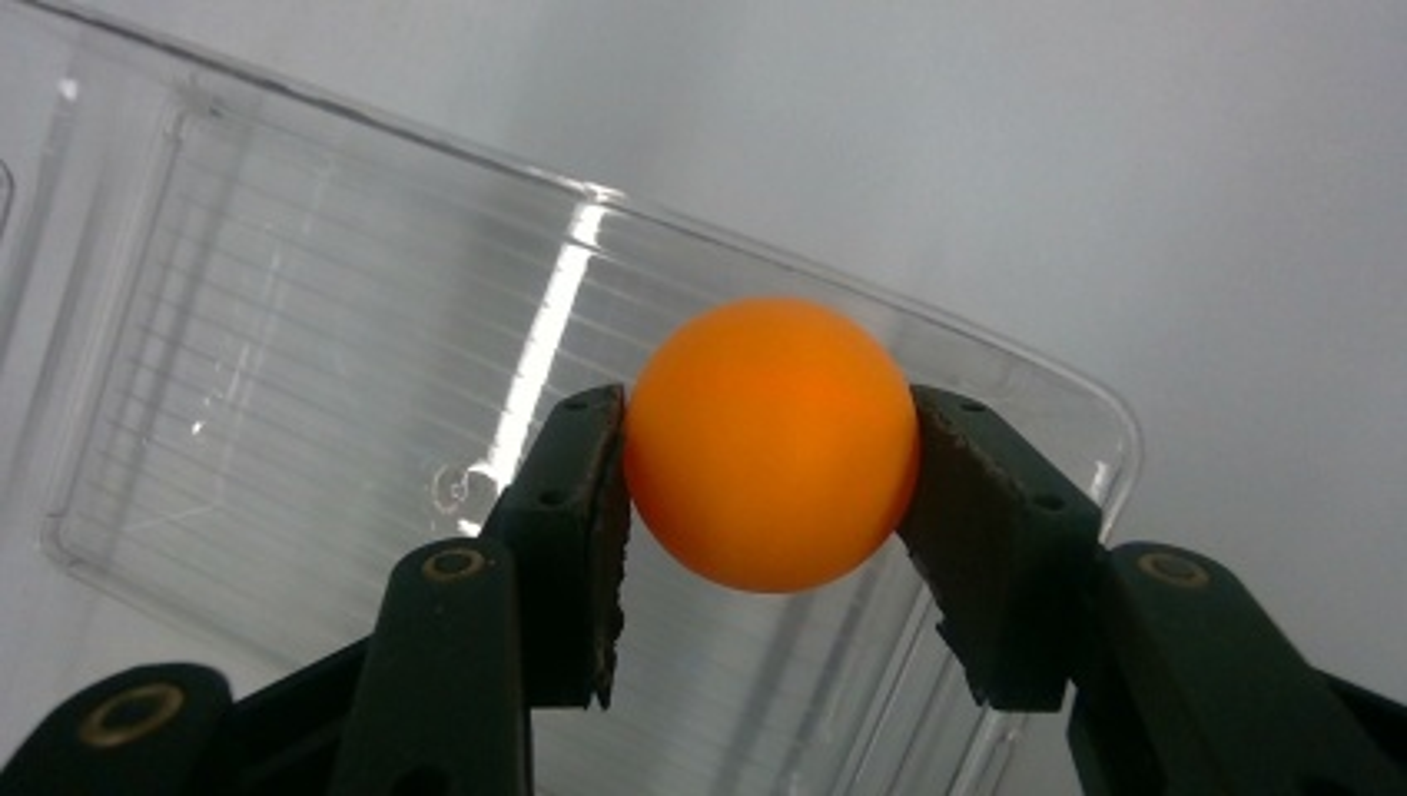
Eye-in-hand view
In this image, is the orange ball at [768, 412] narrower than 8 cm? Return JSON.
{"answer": true}
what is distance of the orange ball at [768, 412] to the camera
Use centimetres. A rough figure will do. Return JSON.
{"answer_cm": 8}
